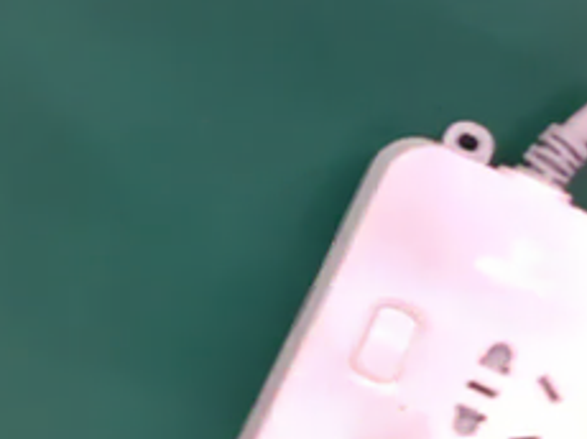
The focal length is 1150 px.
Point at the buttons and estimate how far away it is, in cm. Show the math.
Location: (389, 343)
Edges: (371, 379), (397, 310)
Span in the image = √((397 - 371)² + (379 - 310)²) = 74 px
True span ≈ 1.8 cm
Distance from the camera = focal length · true span / span in the image = 1150 · 1.8 / 74 = 28.0 cm
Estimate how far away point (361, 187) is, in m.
0.288
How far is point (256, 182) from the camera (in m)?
0.298
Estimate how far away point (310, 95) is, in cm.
29.6
